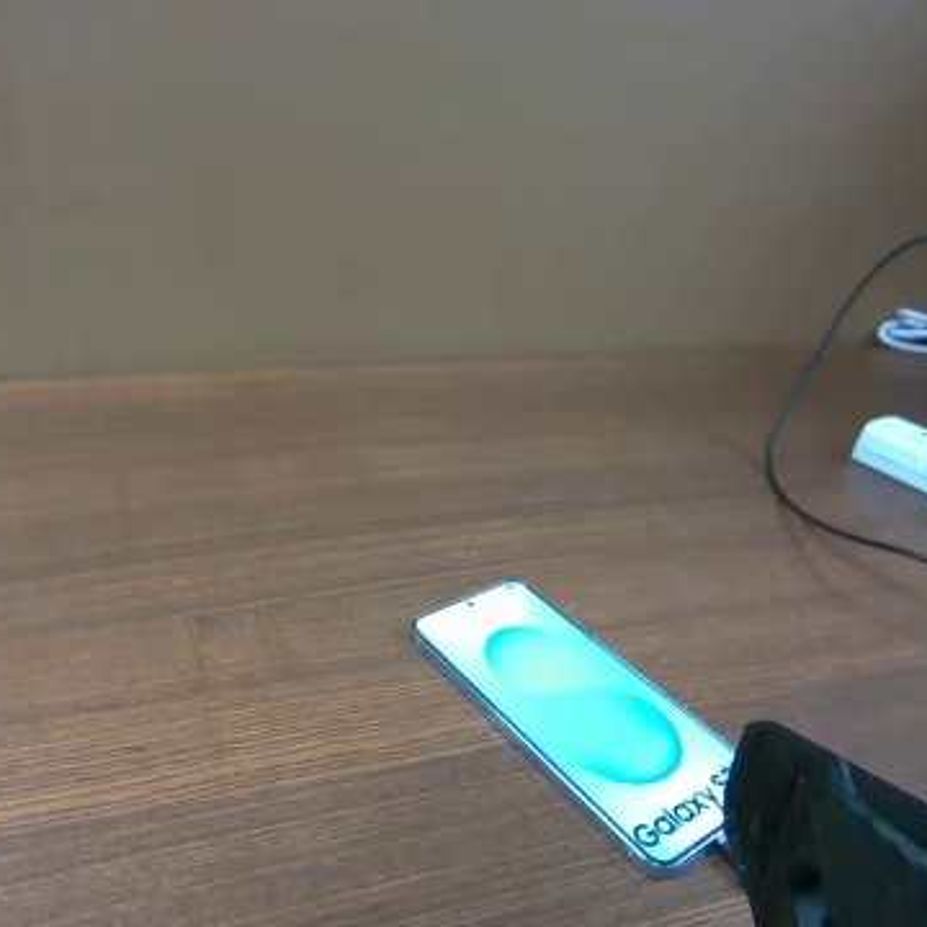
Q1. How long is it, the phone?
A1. I'd say 0.144 m.

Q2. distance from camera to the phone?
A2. Approximately 0.319 m.

